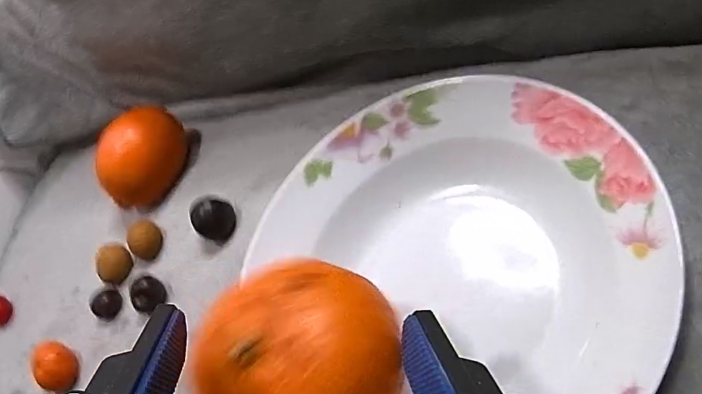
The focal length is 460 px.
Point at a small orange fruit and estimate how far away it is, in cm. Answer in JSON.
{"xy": [144, 143], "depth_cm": 30.4}
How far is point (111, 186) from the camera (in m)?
0.311
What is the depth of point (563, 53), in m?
0.202
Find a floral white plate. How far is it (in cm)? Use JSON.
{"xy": [496, 203], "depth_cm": 17.9}
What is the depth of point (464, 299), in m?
0.169
